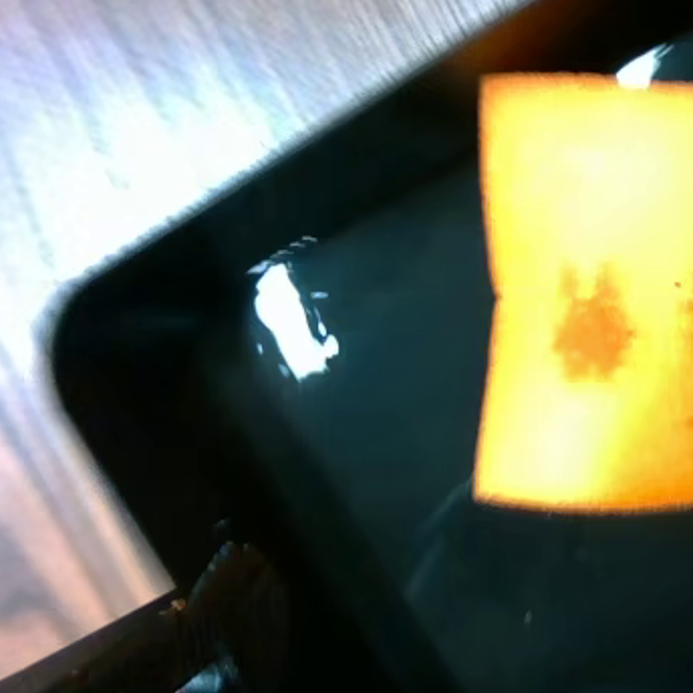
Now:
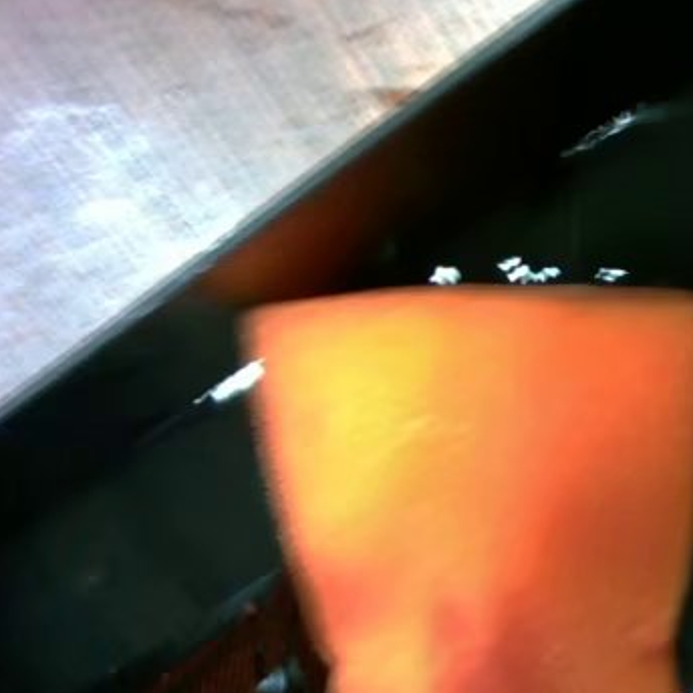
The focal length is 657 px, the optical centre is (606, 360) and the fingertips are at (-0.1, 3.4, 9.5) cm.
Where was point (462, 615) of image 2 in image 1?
[577, 274]
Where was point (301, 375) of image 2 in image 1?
[507, 117]
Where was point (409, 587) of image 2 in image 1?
[549, 253]
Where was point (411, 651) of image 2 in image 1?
[548, 288]
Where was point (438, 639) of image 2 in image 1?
[564, 280]
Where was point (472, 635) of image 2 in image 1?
[582, 287]
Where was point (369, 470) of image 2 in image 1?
[537, 179]
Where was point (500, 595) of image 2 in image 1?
[601, 263]
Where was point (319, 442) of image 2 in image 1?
[512, 160]
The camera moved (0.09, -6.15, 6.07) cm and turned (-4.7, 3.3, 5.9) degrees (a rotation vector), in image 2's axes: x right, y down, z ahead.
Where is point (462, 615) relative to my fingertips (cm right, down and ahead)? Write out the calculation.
Same point in image 1: (577, 274)
Lens distortion: small
With the camera's turn undone = (577, 274) rotated by (4.7, -3.3, -5.9) degrees = (527, 224)
Shift in y = 224 - 615 = -391 px
Pixels from centre = 224 - 360 = -136 px
Depth = (focal length · move down - pixels from centre · move ahead) / shift = (657 · (-6.15) - (-136) · 6.07) / (-391) = (-4040.55 - (-825.52)) / (-391) = -3215.03 / (-391) = 8.2 cm
Right of the camera = (x - centre x) · depth / focal length = (462 - 606) · 8.2 / 657 = -1.8 cm
Down from the camera = (y - centre y) · depth / focal length = (615 - 360) · 8.2 / 657 = 3.2 cm
Offset = (right, down, depth) - fingertips = (-1.8, 3.2, 8.2) - (-0.1, 3.4, 9.5) = (-1.7, -0.2, -1.3) cm
Between the fingers? yes
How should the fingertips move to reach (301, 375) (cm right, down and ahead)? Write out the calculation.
Same point in image 1: (507, 117)
Lens distortion: small
With the camera's turn undone = (507, 117) rotated by (4.7, -3.3, -5.9) degrees = (435, 65)
Shift in y = 65 - 375 = -310 px
Pixels from centre = 65 - 360 = -295 px
Depth = (focal length · move down - pixels from centre · move ahead) / shift = (657 · (-6.15) - (-295) · 6.07) / (-310) = (-4040.55 - (-1790.65)) / (-310) = -2249.9 / (-310) = 7.3 cm
Right of the camera = (x - centre x) · depth / focal length = (301 - 606) · 7.3 / 657 = -3.4 cm
Down from the camera = (y - centre y) · depth / focal length = (375 - 360) · 7.3 / 657 = 0.2 cm
Offset = (right, down, depth) - fingertips = (-3.4, 0.2, 7.3) - (-0.1, 3.4, 9.5) = (-3.3, -3.2, -2.2) cm
Between the fingers? no
